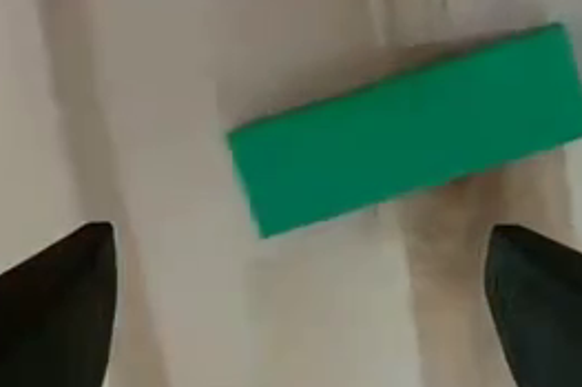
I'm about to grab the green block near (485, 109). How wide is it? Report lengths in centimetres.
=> 3.0cm.
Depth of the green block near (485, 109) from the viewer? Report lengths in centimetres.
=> 18.0cm.
